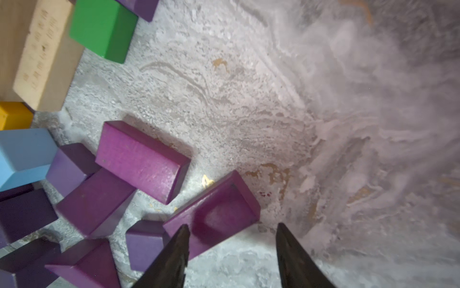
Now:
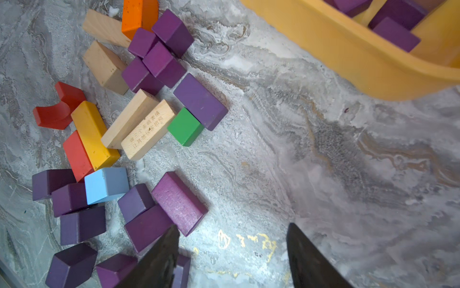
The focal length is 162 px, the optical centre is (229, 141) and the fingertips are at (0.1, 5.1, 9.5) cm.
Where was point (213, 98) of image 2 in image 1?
out of view
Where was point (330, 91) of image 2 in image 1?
out of view
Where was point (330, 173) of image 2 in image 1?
[372, 29]
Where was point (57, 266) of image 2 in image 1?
out of view
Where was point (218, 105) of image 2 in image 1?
out of view
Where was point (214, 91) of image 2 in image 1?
out of view
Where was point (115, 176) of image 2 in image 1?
[26, 143]
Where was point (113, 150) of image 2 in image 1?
[9, 104]
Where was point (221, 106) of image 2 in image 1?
out of view
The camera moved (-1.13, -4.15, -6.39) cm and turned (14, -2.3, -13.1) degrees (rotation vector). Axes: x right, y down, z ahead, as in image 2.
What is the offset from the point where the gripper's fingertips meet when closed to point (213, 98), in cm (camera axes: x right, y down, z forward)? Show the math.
Match in image 1: out of view, so can't triangulate
Depth ≈ 17.1 cm
Right of the camera ≈ -1.7 cm
Down from the camera ≈ -4.2 cm
From the fingertips = (right, down, depth) − fingertips = (-1.7, -4.2, 17.1) − (0.1, 5.1, 9.5) = (-1.8, -9.3, 7.6) cm
Is that point where the fingertips would close? no
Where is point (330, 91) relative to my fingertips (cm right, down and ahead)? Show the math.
Match in image 1: out of view, so can't triangulate
Depth ≈ 15.7 cm
Right of the camera ≈ 9.8 cm
Down from the camera ≈ -4.5 cm
From the fingertips = (right, down, depth) − fingertips = (9.8, -4.5, 15.7) − (0.1, 5.1, 9.5) = (9.7, -9.6, 6.2) cm
Is that point where the fingertips would close? no
